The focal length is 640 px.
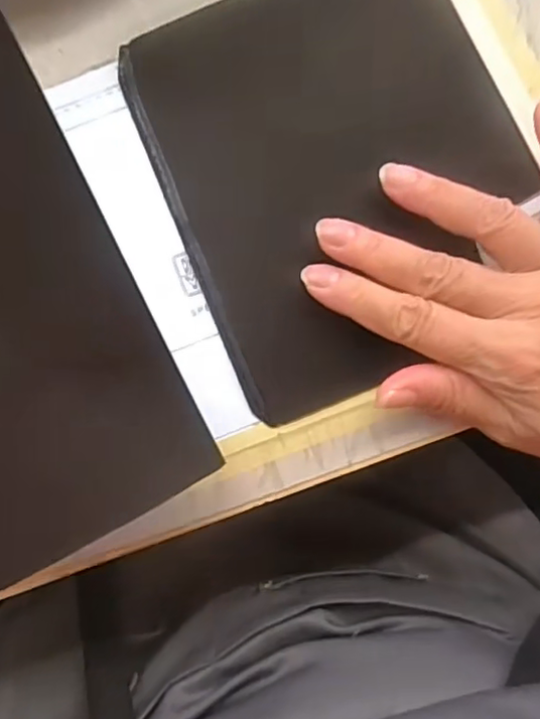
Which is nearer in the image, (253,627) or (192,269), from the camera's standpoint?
(192,269)

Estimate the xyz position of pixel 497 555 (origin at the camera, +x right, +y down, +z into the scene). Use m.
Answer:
(0.141, 0.123, 0.396)

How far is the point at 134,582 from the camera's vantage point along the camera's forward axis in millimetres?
390

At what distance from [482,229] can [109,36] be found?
6.79 inches

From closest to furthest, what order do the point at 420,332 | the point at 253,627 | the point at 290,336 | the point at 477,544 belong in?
the point at 420,332, the point at 290,336, the point at 253,627, the point at 477,544

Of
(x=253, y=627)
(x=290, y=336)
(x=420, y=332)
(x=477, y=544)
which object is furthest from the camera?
(x=477, y=544)

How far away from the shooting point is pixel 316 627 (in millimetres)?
328

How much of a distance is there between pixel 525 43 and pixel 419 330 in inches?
5.29

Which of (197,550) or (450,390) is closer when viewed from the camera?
(450,390)

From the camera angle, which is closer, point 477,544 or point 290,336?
point 290,336

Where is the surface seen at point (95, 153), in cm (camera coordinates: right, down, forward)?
(-7.4, -8.6, 27.3)

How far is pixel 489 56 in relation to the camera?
0.283 m

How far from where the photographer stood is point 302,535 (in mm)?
438

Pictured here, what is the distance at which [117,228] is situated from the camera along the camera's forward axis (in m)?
0.275

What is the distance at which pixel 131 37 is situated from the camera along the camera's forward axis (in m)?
0.273

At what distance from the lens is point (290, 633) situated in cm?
32.8

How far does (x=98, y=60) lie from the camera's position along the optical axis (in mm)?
274

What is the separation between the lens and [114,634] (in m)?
0.370

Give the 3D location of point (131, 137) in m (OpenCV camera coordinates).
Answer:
(-0.059, -0.094, 0.277)

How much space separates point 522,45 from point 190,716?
34.8 cm

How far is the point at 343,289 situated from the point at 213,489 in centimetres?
10.5

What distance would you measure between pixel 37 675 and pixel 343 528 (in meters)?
0.219

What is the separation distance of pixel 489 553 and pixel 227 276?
0.251 metres
